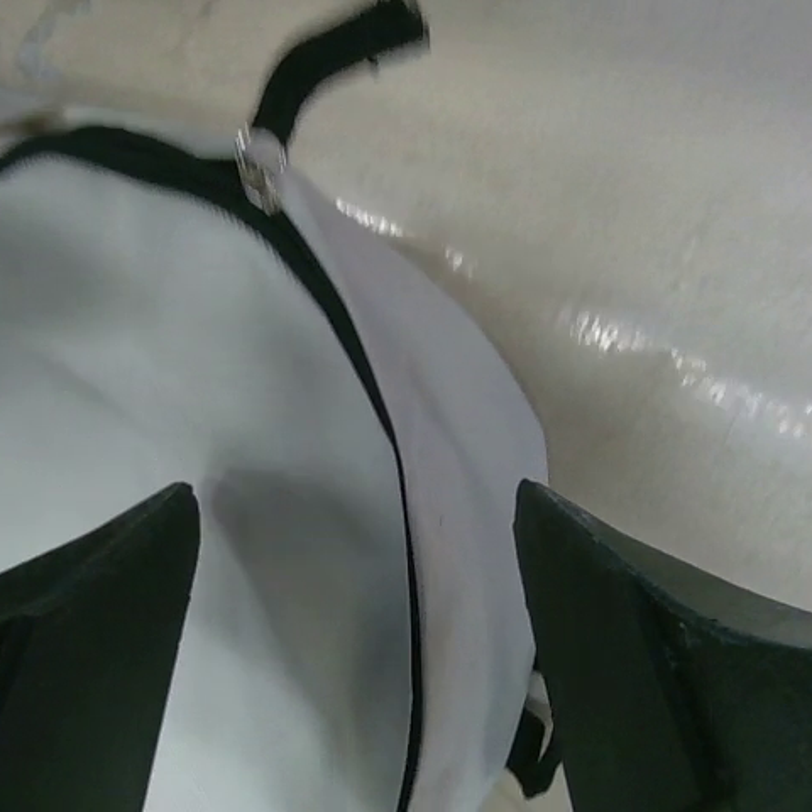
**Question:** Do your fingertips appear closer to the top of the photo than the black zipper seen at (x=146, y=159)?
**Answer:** no

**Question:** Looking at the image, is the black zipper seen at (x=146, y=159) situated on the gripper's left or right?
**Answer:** left

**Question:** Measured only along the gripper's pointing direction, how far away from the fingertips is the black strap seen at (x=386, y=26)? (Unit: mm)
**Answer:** 31 mm

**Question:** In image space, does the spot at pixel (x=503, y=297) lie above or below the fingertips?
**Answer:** above

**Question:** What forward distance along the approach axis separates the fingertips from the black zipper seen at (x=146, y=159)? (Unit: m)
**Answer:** 0.057 m

